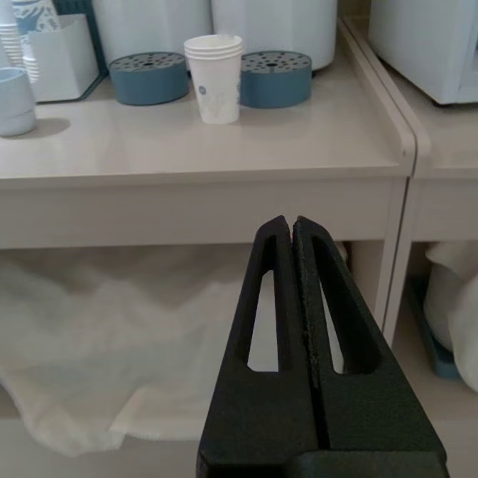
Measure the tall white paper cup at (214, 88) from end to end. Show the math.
Actual size: about 11.2 cm
Edges: (214, 35), (214, 123)
Size in the image = 123 - 35 = 88 px
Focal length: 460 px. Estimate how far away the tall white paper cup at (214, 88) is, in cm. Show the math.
Depth = focal length * actual size / size in the image = 460 * 11.2 / 88 = 58.5 cm
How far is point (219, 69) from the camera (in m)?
0.574
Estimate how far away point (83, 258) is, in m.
0.858
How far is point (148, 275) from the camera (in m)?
0.817
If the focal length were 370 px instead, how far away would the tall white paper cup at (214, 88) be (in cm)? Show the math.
Depth = focal length * actual size / size in the image = 370 * 11.2 / 88 = 47.1 cm
